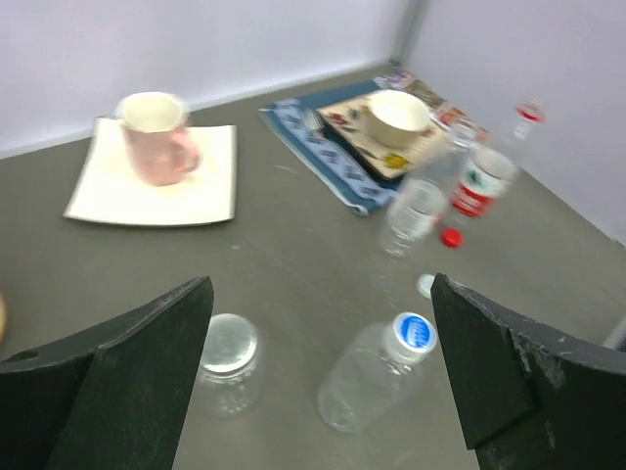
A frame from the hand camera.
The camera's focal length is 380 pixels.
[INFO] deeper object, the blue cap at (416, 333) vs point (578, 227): Point (578, 227).
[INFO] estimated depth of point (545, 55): 70.6 cm.
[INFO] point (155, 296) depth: 46.8 cm.
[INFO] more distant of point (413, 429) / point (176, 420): Point (413, 429).
